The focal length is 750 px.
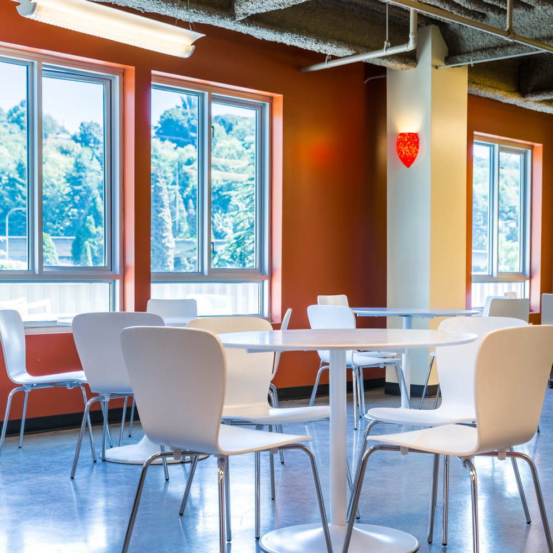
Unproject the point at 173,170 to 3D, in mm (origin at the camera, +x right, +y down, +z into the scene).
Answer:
(-802, -832, 5852)

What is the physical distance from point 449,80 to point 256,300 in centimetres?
256

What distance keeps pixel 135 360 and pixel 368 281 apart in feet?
16.5

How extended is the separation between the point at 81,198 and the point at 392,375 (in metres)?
3.14

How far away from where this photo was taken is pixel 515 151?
8906mm

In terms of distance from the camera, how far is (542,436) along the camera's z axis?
4.87 m

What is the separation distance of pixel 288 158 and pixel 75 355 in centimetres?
247

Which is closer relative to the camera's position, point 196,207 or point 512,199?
point 196,207

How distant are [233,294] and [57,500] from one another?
10.3 ft

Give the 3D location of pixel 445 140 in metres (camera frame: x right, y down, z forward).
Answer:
(1.47, -1.18, 6.53)

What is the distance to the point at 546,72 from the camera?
289 inches

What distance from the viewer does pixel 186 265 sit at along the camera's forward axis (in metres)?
5.93

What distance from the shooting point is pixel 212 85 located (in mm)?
5992

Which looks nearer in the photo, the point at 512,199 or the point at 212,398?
the point at 212,398

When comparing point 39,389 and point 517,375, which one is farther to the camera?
point 39,389

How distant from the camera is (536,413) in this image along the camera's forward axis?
7.69 feet

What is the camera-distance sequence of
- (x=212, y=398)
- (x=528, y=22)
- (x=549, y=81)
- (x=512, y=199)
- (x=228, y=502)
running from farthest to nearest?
(x=512, y=199) > (x=549, y=81) > (x=528, y=22) > (x=228, y=502) > (x=212, y=398)

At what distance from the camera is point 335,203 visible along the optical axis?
6.74 metres

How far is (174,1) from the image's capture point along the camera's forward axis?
15.3 feet

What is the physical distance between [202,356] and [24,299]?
10.9ft

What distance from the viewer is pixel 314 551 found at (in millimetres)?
2562

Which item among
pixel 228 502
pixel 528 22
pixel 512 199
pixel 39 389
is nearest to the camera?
pixel 228 502

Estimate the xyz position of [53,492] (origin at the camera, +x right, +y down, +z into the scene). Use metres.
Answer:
(-1.02, 0.99, 3.43)
